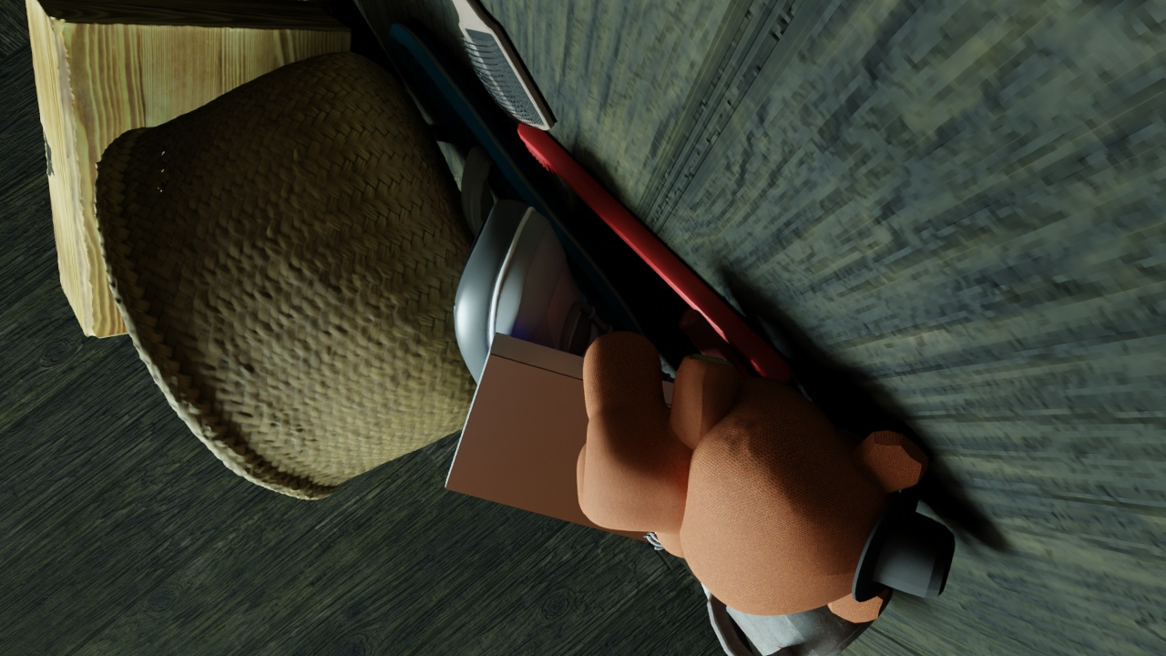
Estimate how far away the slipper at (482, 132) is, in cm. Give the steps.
Opposite edges: (389, 39), (643, 326)
Physical size parallel to the image plane ≈ 27.5 cm
Size in pixels = √((643 − 389)² + (326 − 39)²) = 383 px
Focal length ≈ 840 px
Depth = focal length × physical size ÷ size in pixels = 840 × 27.5 ÷ 383 = 60.3 cm
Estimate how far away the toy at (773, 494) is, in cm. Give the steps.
Opposite edges: (583, 357), (918, 483)
Physical size parallel to the image plane ≈ 15.8 cm
Size in pixels = √((918 − 583)² + (483 − 357)²) = 358 px
Depth = focal length × physical size ÷ size in pixels = 840 × 15.8 ÷ 358 = 37.1 cm
